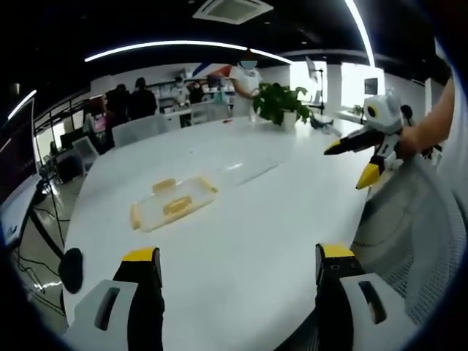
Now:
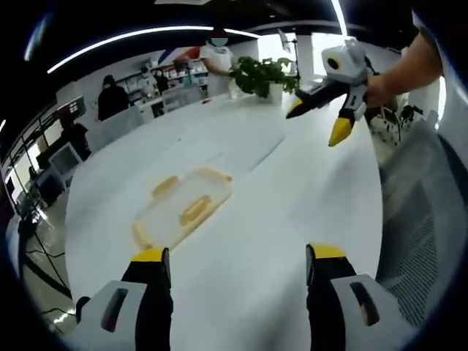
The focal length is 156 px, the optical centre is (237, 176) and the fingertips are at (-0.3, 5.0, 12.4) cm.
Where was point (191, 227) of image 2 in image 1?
[171, 218]
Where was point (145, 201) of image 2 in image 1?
[146, 194]
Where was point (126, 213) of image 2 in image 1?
[128, 200]
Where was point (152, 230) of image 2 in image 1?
[142, 213]
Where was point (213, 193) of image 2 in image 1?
[196, 197]
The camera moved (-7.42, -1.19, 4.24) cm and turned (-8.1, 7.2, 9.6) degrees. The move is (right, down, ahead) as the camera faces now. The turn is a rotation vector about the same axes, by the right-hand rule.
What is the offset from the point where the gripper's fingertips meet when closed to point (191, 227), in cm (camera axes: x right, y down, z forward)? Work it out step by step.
Match in image 1: (171, 218)
Lens distortion: too large to triangulate
Depth by eye ≈ 21.1 cm
Right of the camera ≈ -6.7 cm
Down from the camera ≈ 7.5 cm
From the fingertips = (right, down, depth) - fingertips = (-6.7, 7.5, 21.1) - (-0.3, 5.0, 12.4) = (-6.4, 2.5, 8.7) cm
Between the fingers? no
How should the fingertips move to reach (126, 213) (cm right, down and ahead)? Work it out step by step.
Match in image 1: (128, 200)
Lens distortion: too large to triangulate
Depth by eye ≈ 24.9 cm
Right of the camera ≈ -22.6 cm
Down from the camera ≈ 7.5 cm
From the fingertips = (right, down, depth) - fingertips = (-22.6, 7.5, 24.9) - (-0.3, 5.0, 12.4) = (-22.3, 2.5, 12.5) cm
Between the fingers? no
